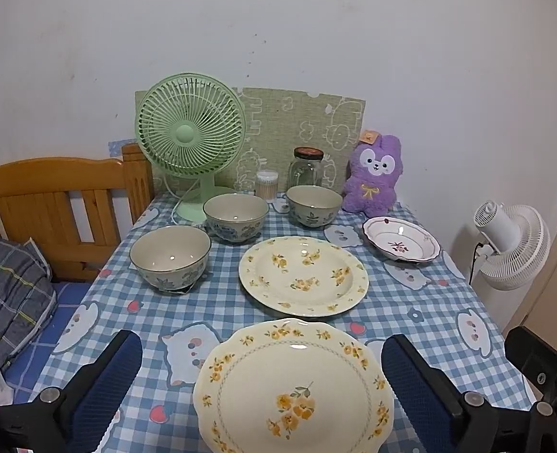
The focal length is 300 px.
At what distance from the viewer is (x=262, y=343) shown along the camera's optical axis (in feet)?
1.123

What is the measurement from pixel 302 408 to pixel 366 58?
2.496ft

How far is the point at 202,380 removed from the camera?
27.4 cm

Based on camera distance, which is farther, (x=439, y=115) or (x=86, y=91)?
(x=439, y=115)

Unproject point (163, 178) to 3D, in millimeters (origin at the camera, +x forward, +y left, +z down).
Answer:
(778, 320, -137)

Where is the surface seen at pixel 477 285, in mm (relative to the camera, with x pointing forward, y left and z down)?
(1044, -865, 234)

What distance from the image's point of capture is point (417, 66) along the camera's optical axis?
2.147 feet

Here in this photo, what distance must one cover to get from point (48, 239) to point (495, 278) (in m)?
1.472

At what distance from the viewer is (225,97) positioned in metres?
0.493

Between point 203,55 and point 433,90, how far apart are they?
623 mm

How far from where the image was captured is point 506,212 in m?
0.773

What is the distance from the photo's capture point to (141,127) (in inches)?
20.11

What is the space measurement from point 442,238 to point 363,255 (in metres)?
0.537

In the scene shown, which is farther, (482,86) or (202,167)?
(482,86)

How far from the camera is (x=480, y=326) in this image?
0.403 metres

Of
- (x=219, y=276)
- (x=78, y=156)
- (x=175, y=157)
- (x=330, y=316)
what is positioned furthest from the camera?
(x=78, y=156)

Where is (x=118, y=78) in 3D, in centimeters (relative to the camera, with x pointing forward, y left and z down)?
(62.3, 41.0, -40.1)

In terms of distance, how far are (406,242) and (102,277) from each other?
627mm

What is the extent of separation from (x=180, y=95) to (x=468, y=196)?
0.906 meters

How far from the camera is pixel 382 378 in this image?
29.0cm

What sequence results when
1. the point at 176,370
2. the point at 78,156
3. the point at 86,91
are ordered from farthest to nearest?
the point at 78,156 > the point at 86,91 > the point at 176,370

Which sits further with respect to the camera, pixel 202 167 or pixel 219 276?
pixel 202 167

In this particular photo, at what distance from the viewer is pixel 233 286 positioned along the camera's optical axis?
0.465 metres
